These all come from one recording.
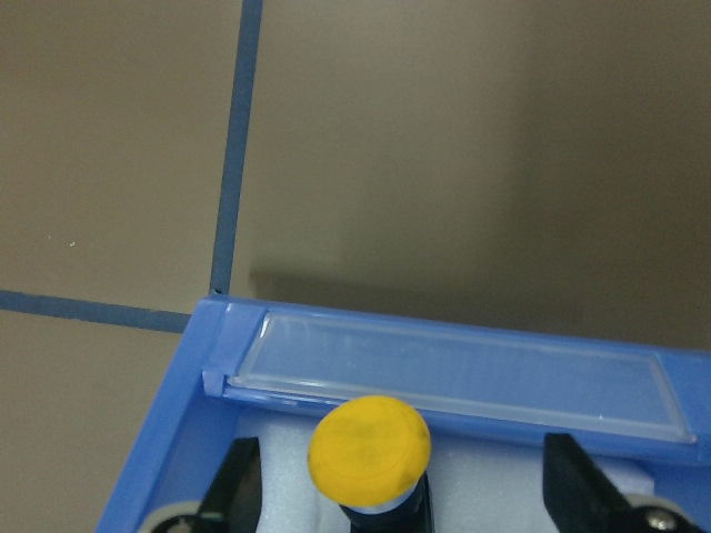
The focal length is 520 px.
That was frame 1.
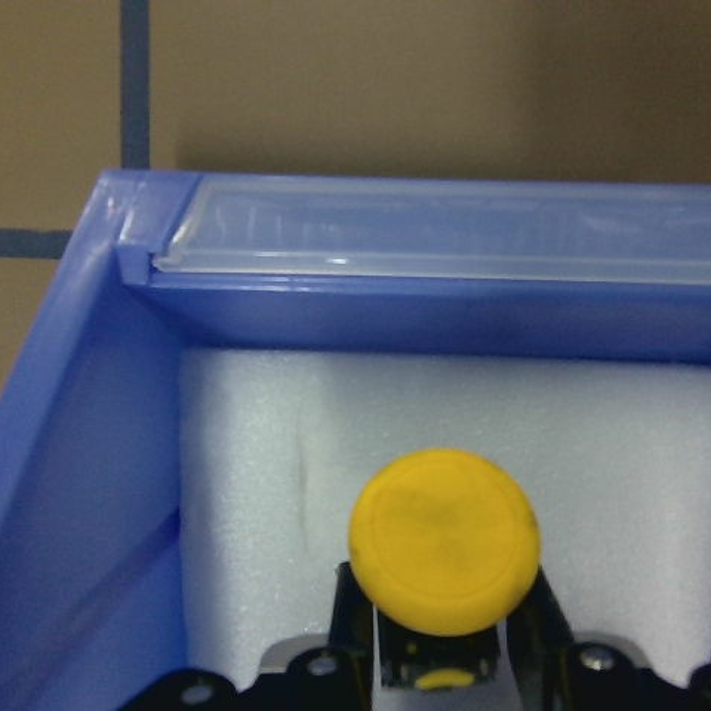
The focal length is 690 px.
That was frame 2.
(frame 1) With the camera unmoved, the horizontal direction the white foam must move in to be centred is left.
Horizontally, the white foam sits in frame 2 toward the right.
